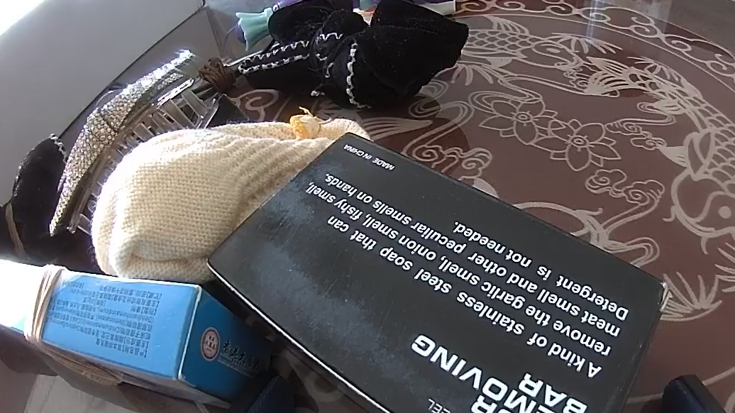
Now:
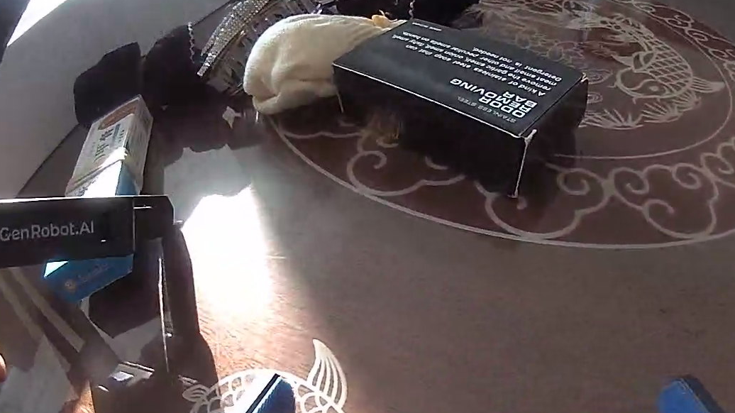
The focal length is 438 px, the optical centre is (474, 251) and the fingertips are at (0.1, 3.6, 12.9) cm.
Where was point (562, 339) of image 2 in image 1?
out of view
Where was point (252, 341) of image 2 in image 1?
out of view
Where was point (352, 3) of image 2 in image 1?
[267, 77]
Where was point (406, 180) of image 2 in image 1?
out of view
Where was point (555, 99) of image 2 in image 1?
[619, 385]
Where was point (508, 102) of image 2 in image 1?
[530, 411]
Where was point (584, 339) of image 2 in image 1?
out of view
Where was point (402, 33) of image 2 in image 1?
[325, 179]
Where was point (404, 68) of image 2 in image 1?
[328, 301]
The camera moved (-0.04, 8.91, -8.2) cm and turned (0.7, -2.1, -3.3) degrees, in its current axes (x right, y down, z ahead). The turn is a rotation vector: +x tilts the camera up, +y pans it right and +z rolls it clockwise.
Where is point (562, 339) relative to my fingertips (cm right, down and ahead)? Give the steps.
Match in image 1: out of view, so can't triangulate
Depth by eye ≈ 14.0 cm
Right of the camera = (x - centre x) × depth / focal length = (562 - 474) × 14.0 / 438 = 2.8 cm
Down from the camera = (y - centre y) × depth / focal length = (339 - 251) × 14.0 / 438 = 2.8 cm
Offset = (right, down, depth) - fingertips = (2.8, 2.8, 14.0) - (0.1, 3.6, 12.9) = (2.7, -0.8, 1.1) cm
Between the fingers? maybe
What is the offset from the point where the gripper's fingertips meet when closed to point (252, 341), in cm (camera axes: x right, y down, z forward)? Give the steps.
Match in image 1: out of view, so can't triangulate
Depth by eye ≈ 13.7 cm
Right of the camera ≈ -7.8 cm
Down from the camera ≈ 3.2 cm
Offset = (right, down, depth) - fingertips = (-7.8, 3.2, 13.7) - (0.1, 3.6, 12.9) = (-7.9, -0.4, 0.8) cm
Between the fingers? no
